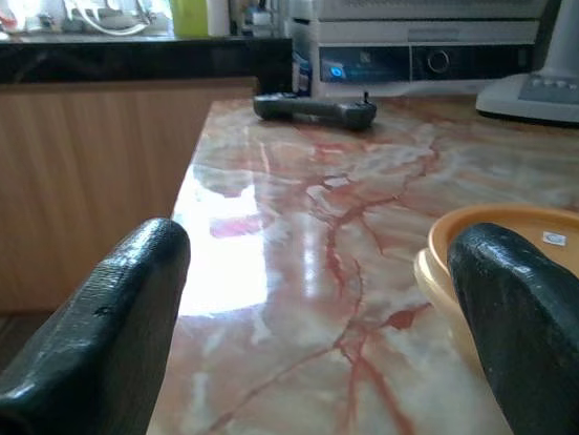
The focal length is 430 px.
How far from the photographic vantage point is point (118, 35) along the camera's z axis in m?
1.18

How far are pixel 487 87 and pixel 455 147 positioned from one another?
0.26 m

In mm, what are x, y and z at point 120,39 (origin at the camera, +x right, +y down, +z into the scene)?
(-402, -422, 1011)

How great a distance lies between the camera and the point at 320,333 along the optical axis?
0.830 feet

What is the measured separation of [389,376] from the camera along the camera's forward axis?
0.734 feet

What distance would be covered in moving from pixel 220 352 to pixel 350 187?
0.25 m

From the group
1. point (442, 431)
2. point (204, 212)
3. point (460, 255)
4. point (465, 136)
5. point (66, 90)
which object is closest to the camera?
point (460, 255)

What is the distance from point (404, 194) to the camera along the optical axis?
1.399ft

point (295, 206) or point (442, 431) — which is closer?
point (442, 431)

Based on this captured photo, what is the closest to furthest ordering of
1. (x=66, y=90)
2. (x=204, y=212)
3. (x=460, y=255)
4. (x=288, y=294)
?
(x=460, y=255)
(x=288, y=294)
(x=204, y=212)
(x=66, y=90)

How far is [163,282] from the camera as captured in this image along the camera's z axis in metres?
0.08

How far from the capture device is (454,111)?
748 mm

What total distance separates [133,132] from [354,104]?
64.9 centimetres

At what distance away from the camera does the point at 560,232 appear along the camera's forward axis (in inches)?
9.99

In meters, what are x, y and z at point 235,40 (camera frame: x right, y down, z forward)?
(-0.127, -0.417, 1.004)

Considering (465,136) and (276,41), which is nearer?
(465,136)

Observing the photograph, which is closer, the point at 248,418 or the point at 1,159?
the point at 248,418

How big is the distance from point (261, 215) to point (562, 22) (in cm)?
67.2

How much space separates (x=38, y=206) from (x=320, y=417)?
113.4cm

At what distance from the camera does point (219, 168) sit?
503 mm

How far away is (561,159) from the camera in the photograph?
0.52 meters

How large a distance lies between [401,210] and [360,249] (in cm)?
8.1

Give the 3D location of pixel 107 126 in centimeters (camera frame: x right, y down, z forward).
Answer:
(-44.6, -22.2, 104.6)
